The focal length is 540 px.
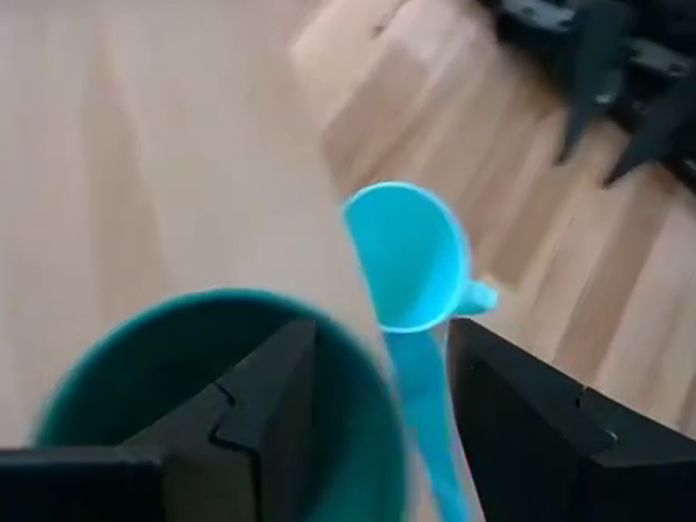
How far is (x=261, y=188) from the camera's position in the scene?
22.5 centimetres

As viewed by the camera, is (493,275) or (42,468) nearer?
(42,468)

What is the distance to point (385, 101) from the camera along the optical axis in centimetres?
41.1

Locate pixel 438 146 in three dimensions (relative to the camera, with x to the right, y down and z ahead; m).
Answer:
(0.071, -0.090, 0.420)

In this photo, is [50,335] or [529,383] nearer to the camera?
[529,383]

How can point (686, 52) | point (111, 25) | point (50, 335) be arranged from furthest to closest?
point (686, 52), point (111, 25), point (50, 335)

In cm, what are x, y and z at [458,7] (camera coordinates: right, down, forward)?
(9.3, -21.3, 44.7)

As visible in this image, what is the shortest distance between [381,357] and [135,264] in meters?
0.108

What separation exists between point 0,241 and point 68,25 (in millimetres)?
90

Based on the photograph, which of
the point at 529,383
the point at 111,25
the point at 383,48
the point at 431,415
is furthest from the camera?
the point at 383,48

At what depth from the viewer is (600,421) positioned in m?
0.066

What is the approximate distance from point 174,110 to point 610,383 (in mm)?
397

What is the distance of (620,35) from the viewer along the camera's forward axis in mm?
274

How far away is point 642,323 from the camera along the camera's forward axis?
18.17 inches

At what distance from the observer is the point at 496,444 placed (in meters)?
0.083

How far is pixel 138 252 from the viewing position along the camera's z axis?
20.5 centimetres

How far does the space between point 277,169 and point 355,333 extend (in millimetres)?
78

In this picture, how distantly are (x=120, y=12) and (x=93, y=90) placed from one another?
37 mm

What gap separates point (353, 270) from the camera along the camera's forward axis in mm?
234

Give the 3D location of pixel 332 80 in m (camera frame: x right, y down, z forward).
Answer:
(-0.012, -0.136, 0.400)

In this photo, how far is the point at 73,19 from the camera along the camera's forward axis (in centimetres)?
21.0

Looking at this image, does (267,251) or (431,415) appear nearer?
(267,251)
